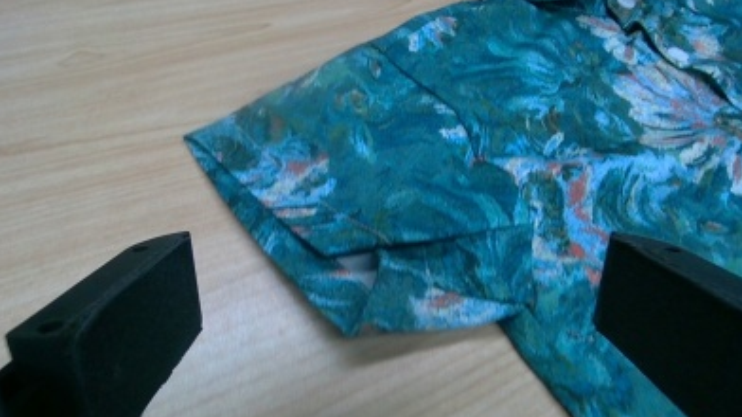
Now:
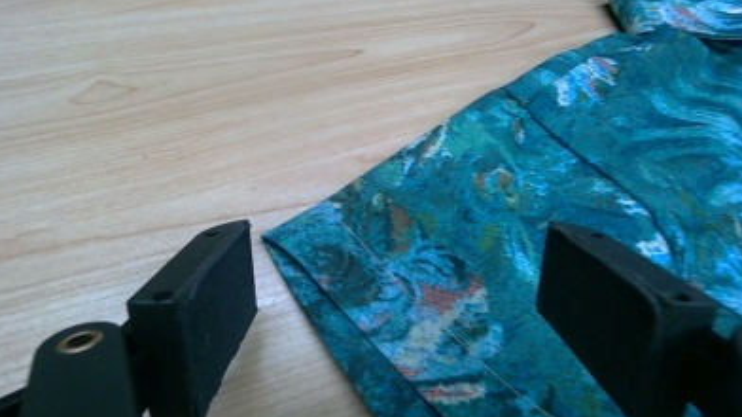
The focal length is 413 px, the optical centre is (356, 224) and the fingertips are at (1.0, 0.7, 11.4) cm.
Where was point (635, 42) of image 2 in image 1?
[475, 5]
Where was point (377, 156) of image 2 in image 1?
[269, 88]
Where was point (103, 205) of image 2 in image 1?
[80, 123]
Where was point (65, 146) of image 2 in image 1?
[55, 91]
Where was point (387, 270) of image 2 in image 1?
[264, 152]
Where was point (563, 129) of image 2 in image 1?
[409, 66]
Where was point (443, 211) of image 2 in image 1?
[310, 119]
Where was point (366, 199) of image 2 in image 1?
[253, 112]
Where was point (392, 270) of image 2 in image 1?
[268, 152]
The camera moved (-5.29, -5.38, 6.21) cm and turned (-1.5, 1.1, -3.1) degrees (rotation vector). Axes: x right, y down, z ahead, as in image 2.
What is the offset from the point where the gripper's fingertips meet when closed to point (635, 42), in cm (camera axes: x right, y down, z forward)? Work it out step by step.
Same point in image 1: (475, 5)
Lens distortion: small
Without the rotation = (475, 5) rotated by (1.5, -1.1, 3.1) degrees = (480, -1)
Shift in x = 480 - 635 = -155 px
Pixels from centre = 480 - 356 = 124 px
Depth = (focal length * move right - pixels from centre * move ahead) / shift = (413 * (-5.29) - 124 * 6.21) / (-155) = (-2184.77 - 770.04) / (-155) = -2954.81 / (-155) = 19.1 cm
Right of the camera ≈ 13.1 cm
Down from the camera ≈ -8.5 cm
From the fingertips = (right, down, depth) - fingertips = (13.1, -8.5, 19.1) - (1.0, 0.7, 11.4) = (12.1, -9.2, 7.7) cm
Between the fingers? no
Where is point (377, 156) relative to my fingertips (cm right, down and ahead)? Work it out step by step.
Same point in image 1: (269, 88)
Lens distortion: small
Without the rotation = (269, 88) rotated by (1.5, -1.1, 3.1) degrees = (268, 71)
Shift in x = 268 - 377 = -109 px
Pixels from centre = 268 - 356 = -88 px
Depth = (focal length * move right - pixels from centre * move ahead) / shift = (413 * (-5.29) - (-88) * 6.21) / (-109) = (-2184.77 - (-546.48)) / (-109) = -1638.29 / (-109) = 15.0 cm
Right of the camera = (x - centre x) * depth / focal length = (377 - 356) * 15.0 / 413 = 0.8 cm
Down from the camera = (y - centre y) * depth / focal length = (156 - 224) * 15.0 / 413 = -2.5 cm
From the fingertips = (right, down, depth) - fingertips = (0.8, -2.5, 15.0) - (1.0, 0.7, 11.4) = (-0.2, -3.2, 3.6) cm
Between the fingers? no
